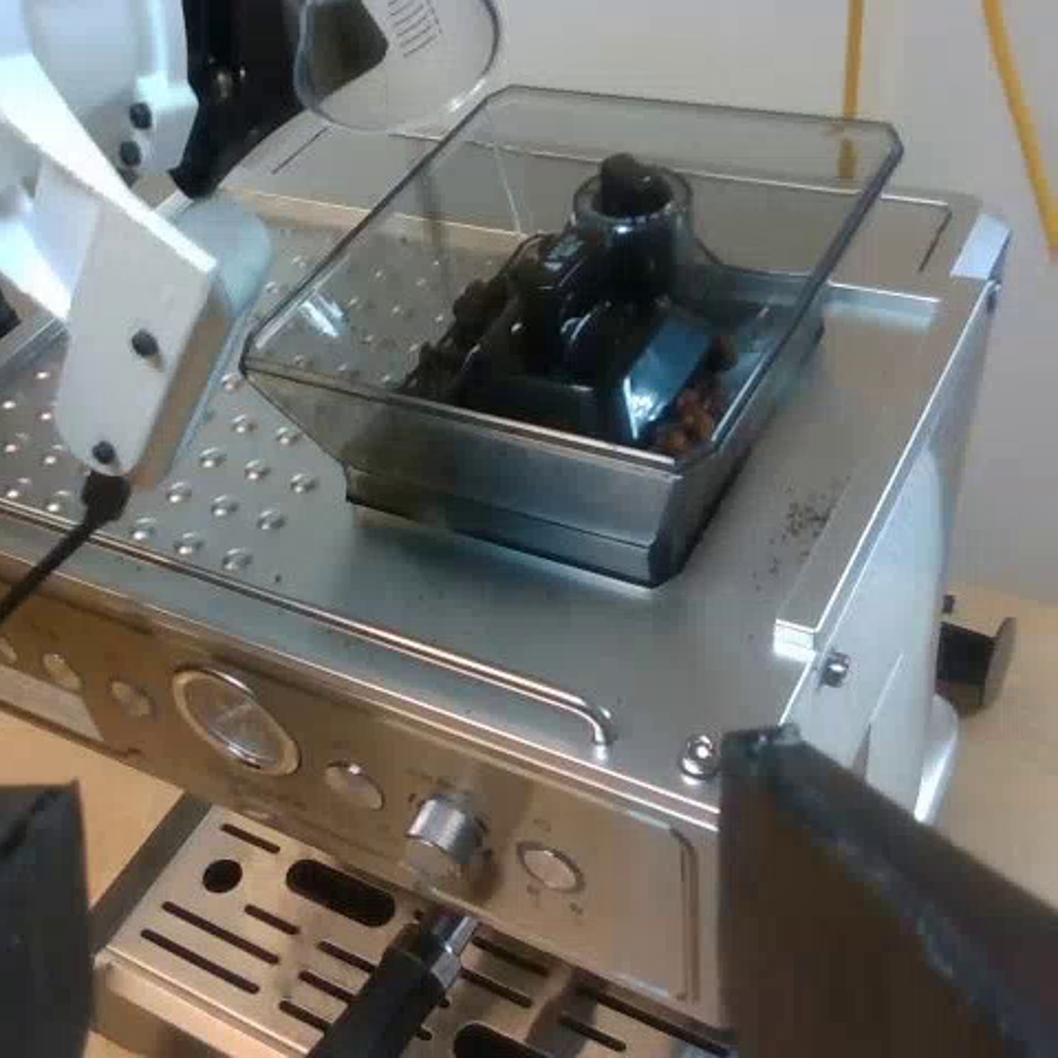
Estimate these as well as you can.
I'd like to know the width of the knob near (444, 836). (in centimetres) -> Approximately 1.9 centimetres.
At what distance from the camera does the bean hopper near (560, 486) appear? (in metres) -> 0.340 metres.
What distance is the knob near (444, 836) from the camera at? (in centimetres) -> Somewhere near 36.5 centimetres.
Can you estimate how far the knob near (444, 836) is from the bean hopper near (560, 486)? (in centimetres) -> Around 10.1 centimetres.
